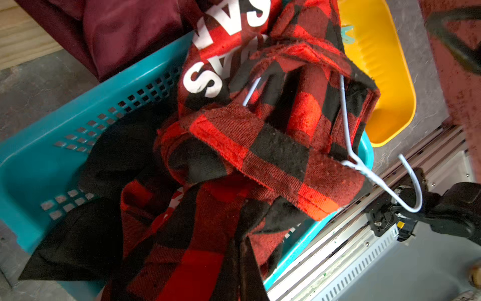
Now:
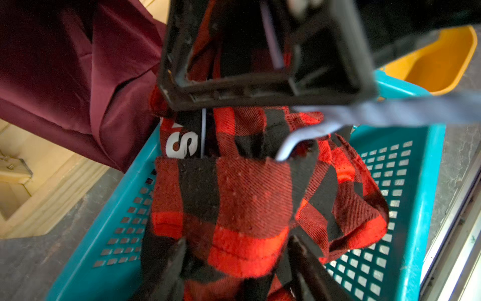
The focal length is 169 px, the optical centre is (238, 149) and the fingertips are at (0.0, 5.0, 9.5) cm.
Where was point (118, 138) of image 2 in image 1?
[110, 41]
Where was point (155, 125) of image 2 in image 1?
[158, 47]
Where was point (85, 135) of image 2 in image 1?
[71, 19]
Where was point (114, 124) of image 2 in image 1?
[112, 23]
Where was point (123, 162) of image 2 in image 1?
[107, 70]
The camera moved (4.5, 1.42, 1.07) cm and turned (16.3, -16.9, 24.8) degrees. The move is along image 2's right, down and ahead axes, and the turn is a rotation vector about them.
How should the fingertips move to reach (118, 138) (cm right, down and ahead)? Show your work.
In image 1: (110, 41)
Lens distortion: small
Corrected for the turn = (110, 41) rotated by (-16.3, 16.9, -24.8) degrees = (166, 148)
Shift in x = 166 - 118 = 48 px
Pixels from centre = 166 - 238 = -72 px
Depth = (focal length * move right - pixels from centre * move ahead) / shift = (169 * 4.5 - (-72) * 1.07) / 48 = (760.5 - (-77.04)) / 48 = 837.54 / 48 = 17.4 cm
Right of the camera = (x - centre x) * depth / focal length = (118 - 238) * 17.4 / 169 = -12.4 cm
Down from the camera = (y - centre y) * depth / focal length = (138 - 149) * 17.4 / 169 = -1.1 cm
From the fingertips = (right, down, depth) - fingertips = (-12.4, -1.1, 17.4) - (0.0, 5.0, 9.5) = (-12.4, -6.1, 7.9) cm
Between the fingers? no
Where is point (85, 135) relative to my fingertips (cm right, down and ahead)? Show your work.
In image 1: (71, 19)
Lens distortion: small
Corrected for the turn = (71, 19) rotated by (-16.3, 16.9, -24.8) degrees = (140, 147)
Shift in x = 140 - 85 = 55 px
Pixels from centre = 140 - 238 = -98 px
Depth = (focal length * move right - pixels from centre * move ahead) / shift = (169 * 4.5 - (-98) * 1.07) / 55 = (760.5 - (-104.86)) / 55 = 865.36 / 55 = 15.7 cm
Right of the camera = (x - centre x) * depth / focal length = (85 - 238) * 15.7 / 169 = -14.2 cm
Down from the camera = (y - centre y) * depth / focal length = (135 - 149) * 15.7 / 169 = -1.3 cm
From the fingertips = (right, down, depth) - fingertips = (-14.2, -1.3, 15.7) - (0.0, 5.0, 9.5) = (-14.2, -6.3, 6.2) cm
Between the fingers? no
